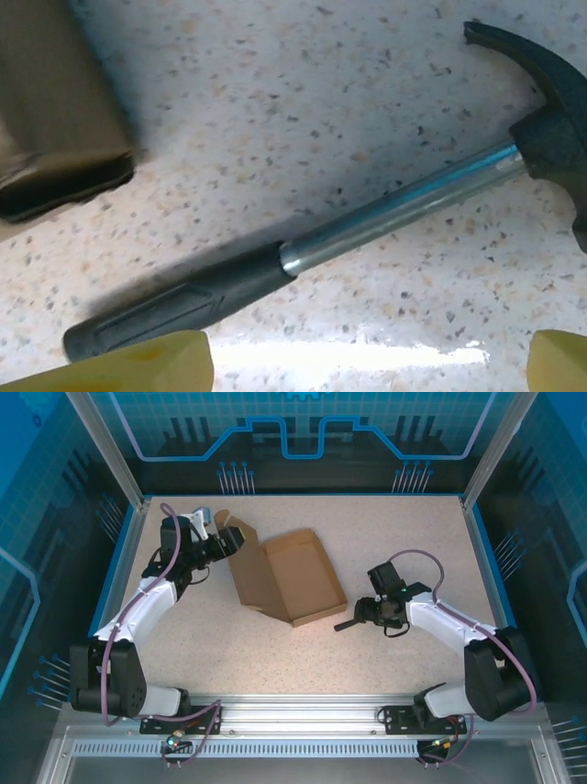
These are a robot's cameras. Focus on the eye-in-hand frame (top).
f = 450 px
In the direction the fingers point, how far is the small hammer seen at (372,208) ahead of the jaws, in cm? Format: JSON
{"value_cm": 3.7}

